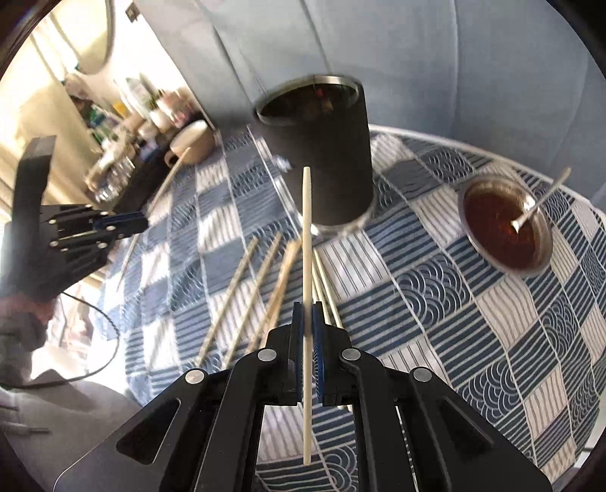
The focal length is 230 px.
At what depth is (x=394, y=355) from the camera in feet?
0.666

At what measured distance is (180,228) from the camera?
380 millimetres

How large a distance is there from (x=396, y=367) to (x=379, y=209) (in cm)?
19.2

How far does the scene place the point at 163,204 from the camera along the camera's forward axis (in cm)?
43.9

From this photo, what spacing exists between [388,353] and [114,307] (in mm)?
489

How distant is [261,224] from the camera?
0.328 metres

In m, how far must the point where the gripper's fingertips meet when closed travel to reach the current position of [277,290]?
0.141

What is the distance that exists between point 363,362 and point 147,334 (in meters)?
0.360

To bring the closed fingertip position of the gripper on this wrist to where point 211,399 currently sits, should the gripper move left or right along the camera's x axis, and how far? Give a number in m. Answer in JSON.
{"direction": "left", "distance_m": 0.031}

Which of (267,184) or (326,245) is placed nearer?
(326,245)

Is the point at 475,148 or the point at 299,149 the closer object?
the point at 299,149

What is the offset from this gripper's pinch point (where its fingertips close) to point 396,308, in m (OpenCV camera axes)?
(0.097, 0.023, 0.095)

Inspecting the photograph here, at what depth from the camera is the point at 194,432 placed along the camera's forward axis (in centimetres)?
4.6

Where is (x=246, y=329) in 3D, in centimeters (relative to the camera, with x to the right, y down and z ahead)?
(-6.6, 9.3, 26.0)

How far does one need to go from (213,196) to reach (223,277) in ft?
0.559

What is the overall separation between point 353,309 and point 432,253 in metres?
0.113

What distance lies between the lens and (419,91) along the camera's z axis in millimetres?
251

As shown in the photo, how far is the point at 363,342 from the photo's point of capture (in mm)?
218

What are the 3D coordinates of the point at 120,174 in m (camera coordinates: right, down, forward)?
(-0.463, -0.197, 0.436)

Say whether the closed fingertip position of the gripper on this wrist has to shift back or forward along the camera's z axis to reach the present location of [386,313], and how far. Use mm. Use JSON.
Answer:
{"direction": "forward", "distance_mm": 97}

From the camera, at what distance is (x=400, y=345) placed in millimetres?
206

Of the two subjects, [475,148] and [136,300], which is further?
[136,300]

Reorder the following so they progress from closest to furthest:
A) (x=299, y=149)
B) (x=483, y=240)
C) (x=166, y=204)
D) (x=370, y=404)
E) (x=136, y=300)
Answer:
1. (x=370, y=404)
2. (x=299, y=149)
3. (x=483, y=240)
4. (x=136, y=300)
5. (x=166, y=204)

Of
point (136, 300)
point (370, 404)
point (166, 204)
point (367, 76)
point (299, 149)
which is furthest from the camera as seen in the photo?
point (166, 204)

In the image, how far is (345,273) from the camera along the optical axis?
0.853ft

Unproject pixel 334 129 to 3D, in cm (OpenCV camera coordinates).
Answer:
(2.5, -9.6, 16.5)

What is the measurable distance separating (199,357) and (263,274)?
0.140 metres
